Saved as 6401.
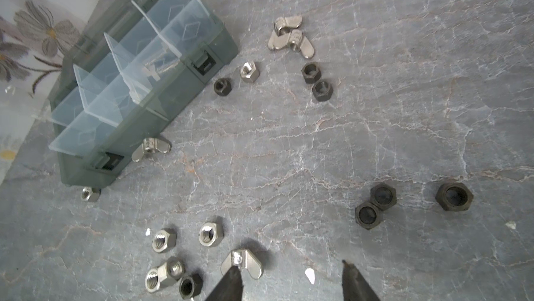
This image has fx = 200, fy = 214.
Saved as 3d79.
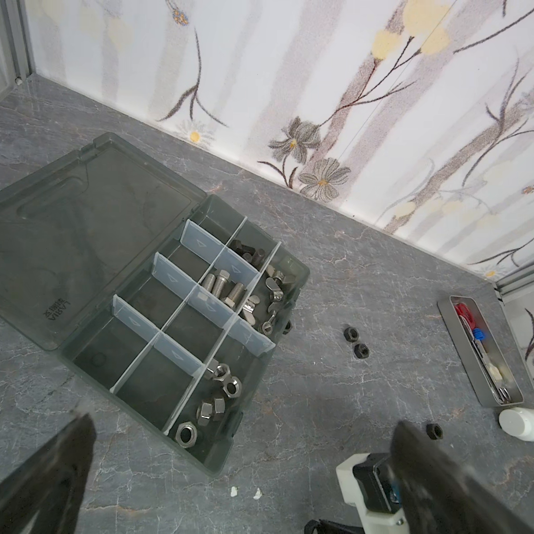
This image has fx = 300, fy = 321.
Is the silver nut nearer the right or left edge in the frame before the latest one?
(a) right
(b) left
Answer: (b) left
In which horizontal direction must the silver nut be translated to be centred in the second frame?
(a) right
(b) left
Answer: (a) right
